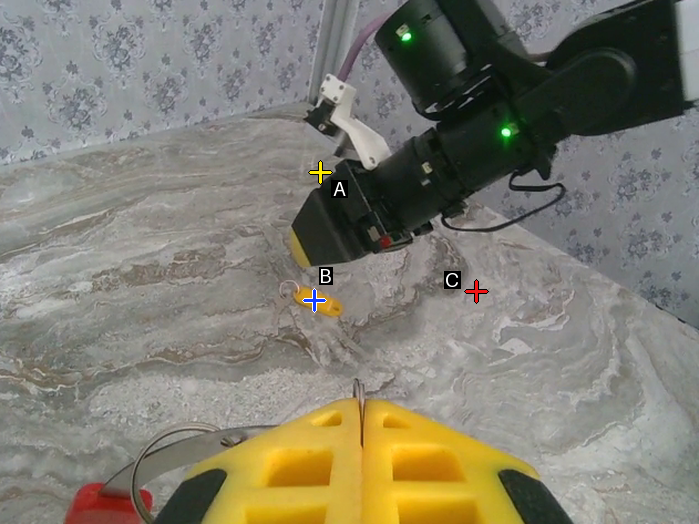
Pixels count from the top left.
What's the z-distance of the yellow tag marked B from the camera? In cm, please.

The yellow tag marked B is at a depth of 40.9cm.

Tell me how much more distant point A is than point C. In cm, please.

The front-to-back separation from point C back to point A is 11.5cm.

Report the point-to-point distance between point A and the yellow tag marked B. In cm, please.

In the real scene, point A and the yellow tag marked B are separated by 24.7cm, point to point.

